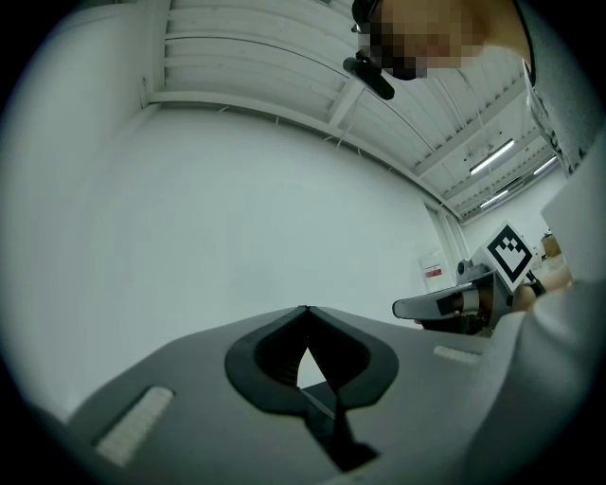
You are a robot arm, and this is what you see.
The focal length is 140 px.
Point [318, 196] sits 99.8 cm from the camera.
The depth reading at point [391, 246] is 113.2 cm.
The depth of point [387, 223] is 124.9 cm.
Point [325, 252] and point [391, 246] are 70.5 cm apart.
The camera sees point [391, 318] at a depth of 83.9 cm.
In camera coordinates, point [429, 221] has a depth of 188.4 cm.
